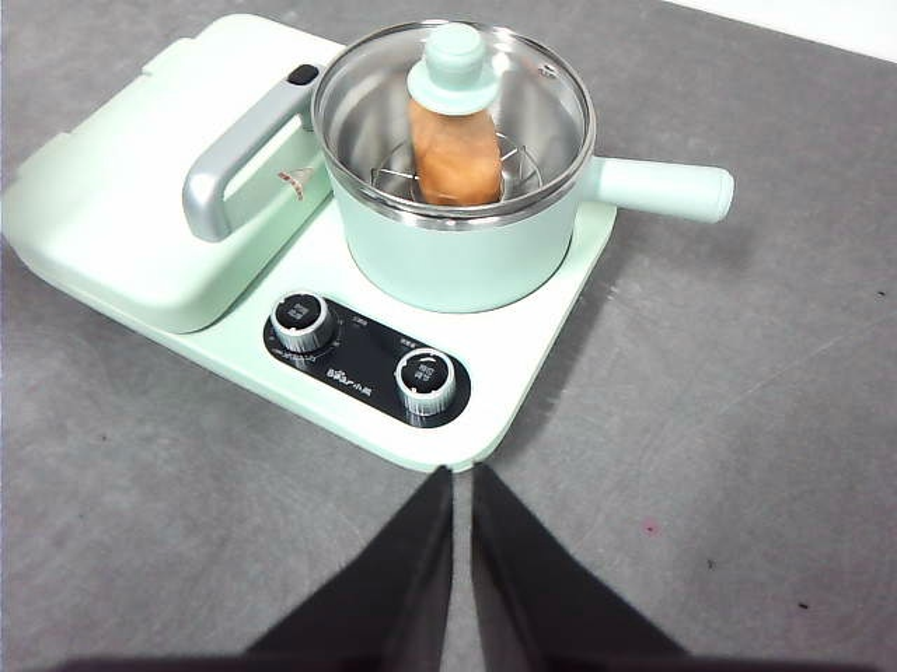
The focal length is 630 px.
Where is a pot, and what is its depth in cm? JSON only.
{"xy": [443, 258], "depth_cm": 34.6}
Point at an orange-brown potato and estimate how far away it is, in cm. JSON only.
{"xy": [456, 147], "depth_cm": 34.8}
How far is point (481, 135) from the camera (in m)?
0.349
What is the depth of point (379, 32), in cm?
37.2
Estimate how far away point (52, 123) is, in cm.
57.2
